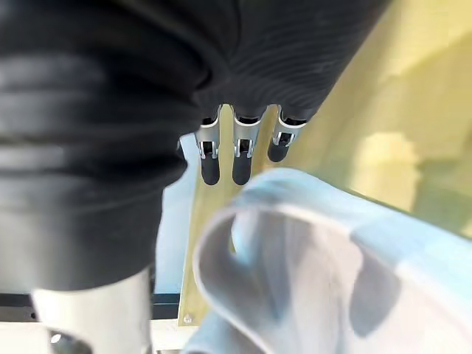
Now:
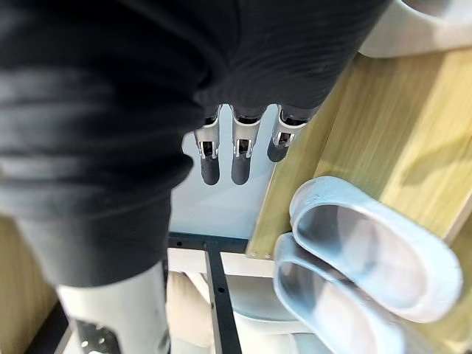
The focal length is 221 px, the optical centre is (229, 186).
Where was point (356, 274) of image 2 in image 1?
out of view
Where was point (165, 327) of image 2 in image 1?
on the gripper
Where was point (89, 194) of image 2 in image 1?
on the gripper
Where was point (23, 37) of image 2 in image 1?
on the gripper
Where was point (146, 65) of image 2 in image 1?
on the gripper
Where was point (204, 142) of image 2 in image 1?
on the gripper
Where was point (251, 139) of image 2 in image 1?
on the gripper
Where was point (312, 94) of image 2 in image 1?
on the gripper
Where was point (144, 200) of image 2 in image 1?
on the gripper
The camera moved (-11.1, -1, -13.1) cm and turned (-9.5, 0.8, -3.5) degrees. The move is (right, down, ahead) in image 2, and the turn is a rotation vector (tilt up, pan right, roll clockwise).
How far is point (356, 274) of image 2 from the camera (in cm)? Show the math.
Match in image 1: out of view, so can't triangulate
Estimated depth ≈ 23.8 cm
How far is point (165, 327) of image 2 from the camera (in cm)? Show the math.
Match in image 1: it moves with the camera, so can't triangulate
Estimated depth ≈ 6.7 cm
